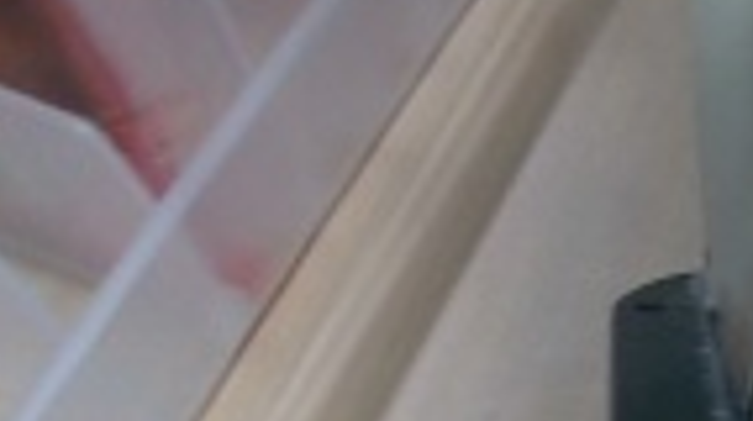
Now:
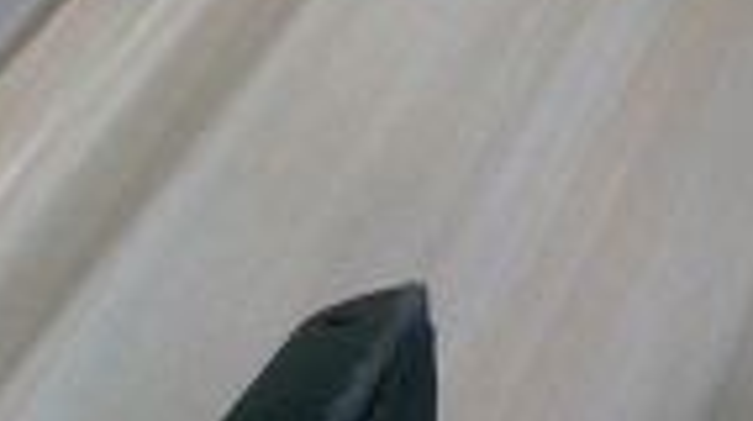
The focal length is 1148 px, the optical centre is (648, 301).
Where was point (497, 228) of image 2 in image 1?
out of view
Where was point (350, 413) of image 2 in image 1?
on the gripper
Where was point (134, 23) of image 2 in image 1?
[289, 384]
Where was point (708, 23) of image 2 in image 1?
out of view
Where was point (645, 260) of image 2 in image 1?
out of view
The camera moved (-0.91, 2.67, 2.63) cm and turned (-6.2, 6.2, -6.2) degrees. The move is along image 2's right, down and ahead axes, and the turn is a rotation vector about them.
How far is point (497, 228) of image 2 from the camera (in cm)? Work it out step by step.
Same point in image 1: out of view, so can't triangulate
Depth by eye: about 16.6 cm
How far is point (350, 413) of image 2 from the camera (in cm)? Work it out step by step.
Same point in image 1: it moves with the camera, so can't triangulate
Depth by eye: about 8.0 cm
